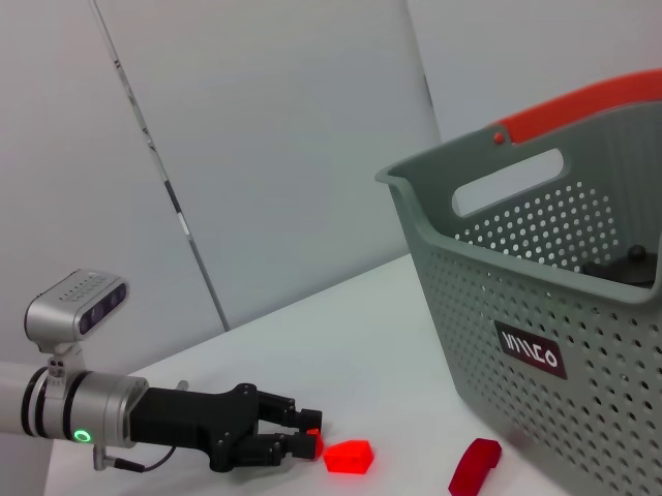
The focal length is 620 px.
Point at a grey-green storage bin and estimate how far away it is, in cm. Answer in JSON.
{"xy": [577, 407], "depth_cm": 32.8}
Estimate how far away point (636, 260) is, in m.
0.510
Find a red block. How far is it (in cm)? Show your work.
Position in the image: (350, 457)
Edges: (323, 457), (372, 457)
Apparent span = 372 − 323 = 49 px
Real span ≈ 3.8 cm
Distance = focal length × real span ÷ apparent span = 620 × 3.8 ÷ 49 = 48.1 cm
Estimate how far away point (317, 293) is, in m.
0.869
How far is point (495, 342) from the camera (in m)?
0.385
